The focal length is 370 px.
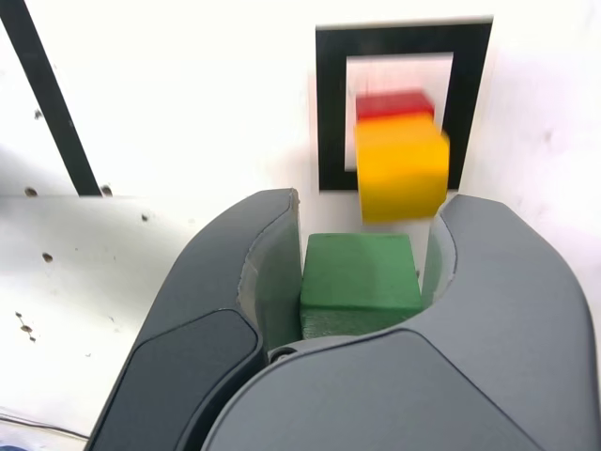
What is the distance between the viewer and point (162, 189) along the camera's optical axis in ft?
0.909

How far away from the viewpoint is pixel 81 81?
23.8 centimetres

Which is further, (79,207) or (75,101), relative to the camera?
(79,207)

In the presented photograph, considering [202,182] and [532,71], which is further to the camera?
[202,182]

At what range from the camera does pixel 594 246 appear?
0.885ft

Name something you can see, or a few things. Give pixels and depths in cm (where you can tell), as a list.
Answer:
- yellow cube (402, 174): 16.3 cm
- red cube (392, 103): 20.1 cm
- green cube (360, 282)

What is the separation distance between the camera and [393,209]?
172 millimetres

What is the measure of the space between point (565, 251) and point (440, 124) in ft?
0.477

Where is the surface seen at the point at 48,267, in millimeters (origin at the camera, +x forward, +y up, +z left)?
(333, -38, 229)

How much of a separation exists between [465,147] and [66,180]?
0.958ft

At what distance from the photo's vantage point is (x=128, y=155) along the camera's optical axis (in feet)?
0.867

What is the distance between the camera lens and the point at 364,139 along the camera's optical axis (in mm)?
173

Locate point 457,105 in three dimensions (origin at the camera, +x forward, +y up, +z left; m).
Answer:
(0.225, 0.074, -0.099)

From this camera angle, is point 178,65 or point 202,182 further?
point 202,182

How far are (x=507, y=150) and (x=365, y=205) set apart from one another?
0.130 m

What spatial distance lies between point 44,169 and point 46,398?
344mm

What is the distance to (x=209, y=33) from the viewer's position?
0.708 feet

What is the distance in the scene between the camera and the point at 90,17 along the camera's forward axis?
0.712 feet
